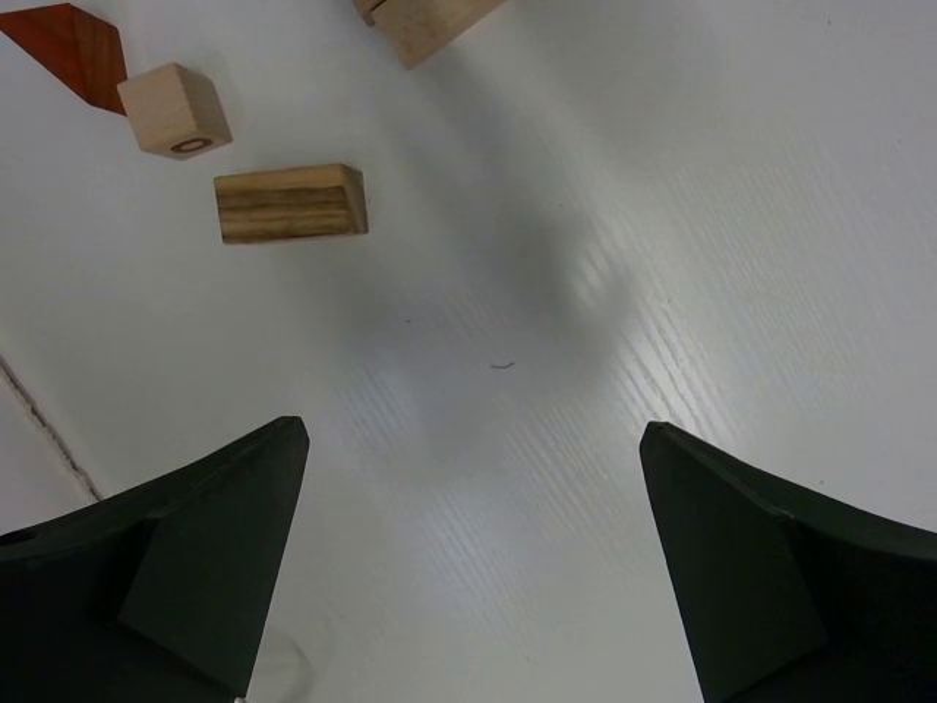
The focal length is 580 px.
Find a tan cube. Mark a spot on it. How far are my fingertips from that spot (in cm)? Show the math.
Where the fingertips would meet: pixel (468, 442), depth: about 14.9 cm
Tan cube: pixel (173, 109), depth: about 24.9 cm
Ahead = object depth - fingertip depth = 24.9 - 14.9 = 10.0 cm
Right of the fingertips: about -13.0 cm
Down from the fingertips: about -13.0 cm
Distance = sqrt(ahead^2 + right^2 + down^2) = sqrt(10.0^2 + (-13.0)^2 + (-13.0)^2) = 20.9 cm
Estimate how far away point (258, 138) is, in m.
0.275
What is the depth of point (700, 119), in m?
0.251
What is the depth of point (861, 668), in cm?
6.6
